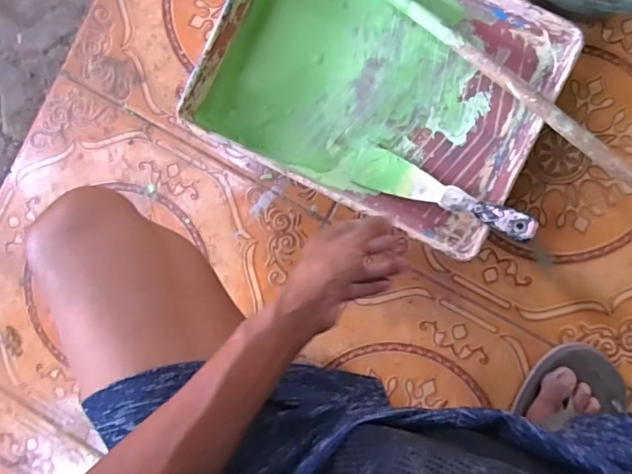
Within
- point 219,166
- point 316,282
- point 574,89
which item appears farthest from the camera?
point 219,166

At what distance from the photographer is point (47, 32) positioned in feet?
2.25

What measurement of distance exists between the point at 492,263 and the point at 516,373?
13.1cm

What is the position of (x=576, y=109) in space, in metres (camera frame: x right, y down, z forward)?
(0.303, -0.149, 0.528)

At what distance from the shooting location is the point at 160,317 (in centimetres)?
39.5

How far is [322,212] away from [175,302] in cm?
24.4

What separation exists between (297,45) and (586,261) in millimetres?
421

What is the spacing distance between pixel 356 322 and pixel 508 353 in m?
0.18

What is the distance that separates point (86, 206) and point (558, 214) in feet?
1.59

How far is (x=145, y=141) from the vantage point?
64.1 cm

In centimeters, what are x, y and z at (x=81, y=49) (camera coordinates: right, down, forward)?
(-30.3, -24.8, 64.6)

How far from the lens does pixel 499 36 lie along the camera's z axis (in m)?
0.51

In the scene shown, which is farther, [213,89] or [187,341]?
[213,89]

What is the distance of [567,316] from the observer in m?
0.55

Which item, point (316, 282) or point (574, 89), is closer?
point (316, 282)

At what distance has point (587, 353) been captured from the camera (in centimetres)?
53.6

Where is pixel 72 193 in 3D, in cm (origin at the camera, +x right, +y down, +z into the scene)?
(-19.7, -3.9, 42.0)

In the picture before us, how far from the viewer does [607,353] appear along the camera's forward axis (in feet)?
1.79

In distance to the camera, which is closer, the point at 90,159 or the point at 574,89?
the point at 574,89

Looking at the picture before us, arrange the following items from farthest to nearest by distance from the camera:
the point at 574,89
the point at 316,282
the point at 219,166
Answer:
the point at 219,166 > the point at 574,89 > the point at 316,282

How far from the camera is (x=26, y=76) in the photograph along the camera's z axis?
27.10 inches

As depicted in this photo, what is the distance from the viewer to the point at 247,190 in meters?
0.62

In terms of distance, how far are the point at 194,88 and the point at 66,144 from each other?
0.778ft
